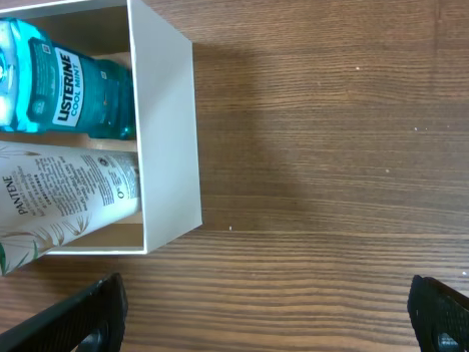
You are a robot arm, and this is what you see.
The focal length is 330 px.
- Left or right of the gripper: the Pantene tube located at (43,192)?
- The Pantene tube located at (43,192)? left.
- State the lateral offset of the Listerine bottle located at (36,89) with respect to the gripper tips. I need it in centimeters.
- That's 16.3 cm left.
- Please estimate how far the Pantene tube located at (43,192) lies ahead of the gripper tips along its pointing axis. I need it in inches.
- It's 3.3 in.
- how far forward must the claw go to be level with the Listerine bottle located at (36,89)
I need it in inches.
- Approx. 5.8 in.
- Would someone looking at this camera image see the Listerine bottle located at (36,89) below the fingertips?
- No.
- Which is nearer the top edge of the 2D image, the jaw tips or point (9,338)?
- The jaw tips are closer to the top edge than point (9,338).
